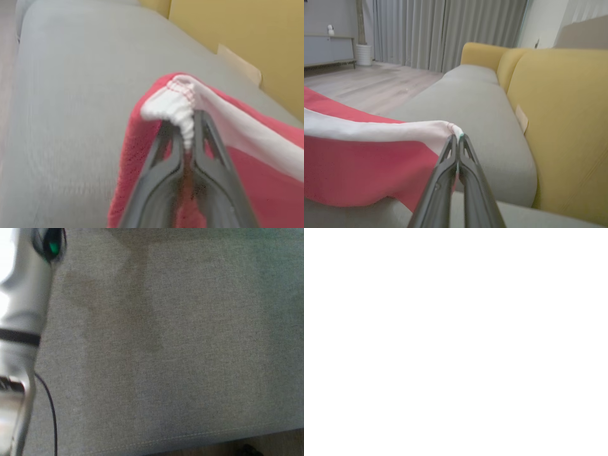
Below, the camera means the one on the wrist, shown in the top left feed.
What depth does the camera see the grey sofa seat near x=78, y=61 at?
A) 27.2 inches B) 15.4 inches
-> A
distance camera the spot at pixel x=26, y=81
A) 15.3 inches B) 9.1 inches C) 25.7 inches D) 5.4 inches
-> C
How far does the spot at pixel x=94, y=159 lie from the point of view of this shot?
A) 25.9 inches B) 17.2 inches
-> B
